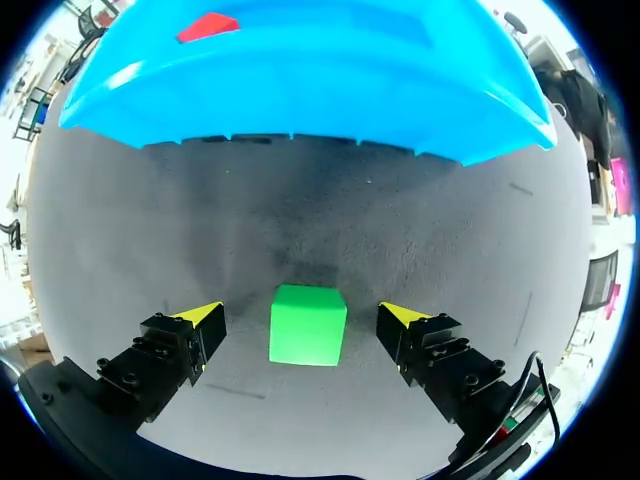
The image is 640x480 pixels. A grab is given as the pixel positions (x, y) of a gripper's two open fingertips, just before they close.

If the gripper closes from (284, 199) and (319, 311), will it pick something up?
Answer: No

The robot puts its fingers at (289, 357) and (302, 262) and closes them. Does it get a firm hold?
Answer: Yes

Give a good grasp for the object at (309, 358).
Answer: [[255, 310], [359, 320]]

